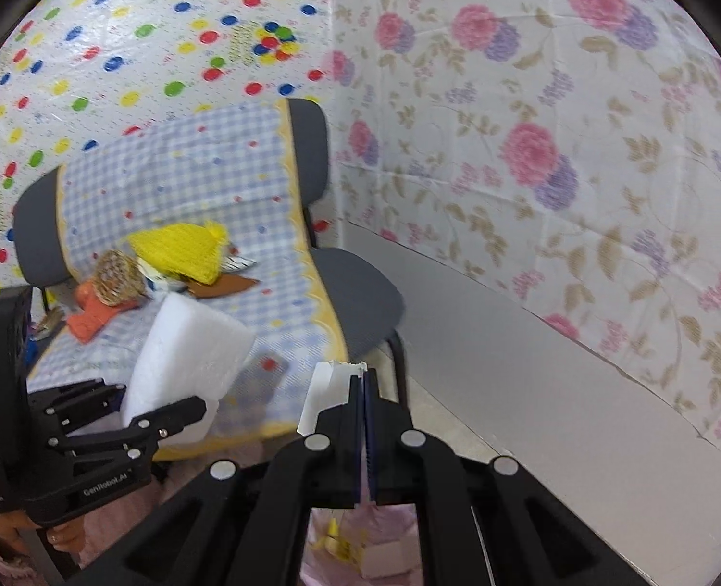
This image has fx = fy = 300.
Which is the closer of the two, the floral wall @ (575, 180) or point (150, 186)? That would be the floral wall @ (575, 180).
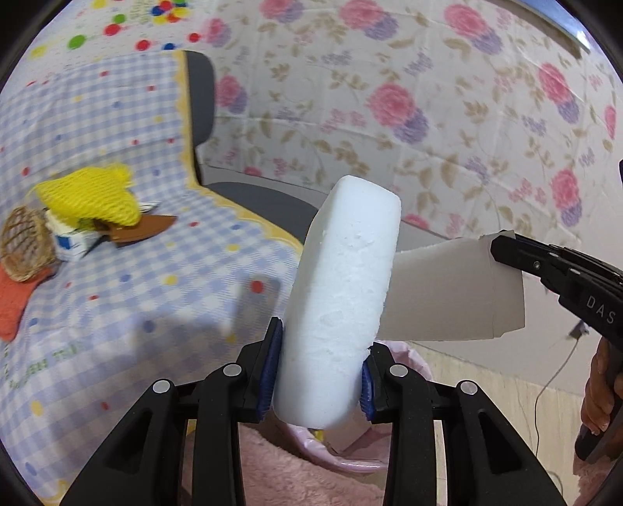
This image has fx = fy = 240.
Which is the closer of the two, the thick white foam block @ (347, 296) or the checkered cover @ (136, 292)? That would be the thick white foam block.
